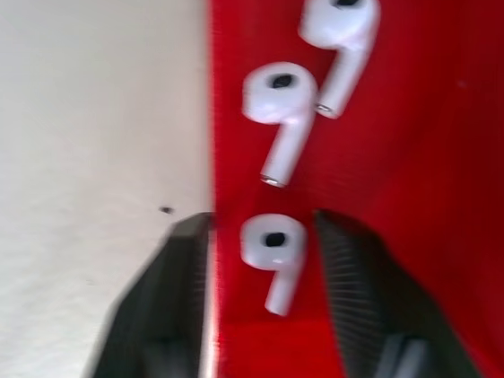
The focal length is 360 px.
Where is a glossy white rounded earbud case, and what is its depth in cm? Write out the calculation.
Position in the image: (280, 90)
Edges: (276, 185), (280, 62)
Size in pixels = sqrt((280 - 276)^2 + (185 - 62)^2) = 123 px
Physical size ≈ 3.3 cm
Distance = focal length * physical size / size in pixels = 360 * 3.3 / 123 = 9.7 cm
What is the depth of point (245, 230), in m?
0.099
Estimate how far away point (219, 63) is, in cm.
9.9
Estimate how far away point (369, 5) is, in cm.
8.6
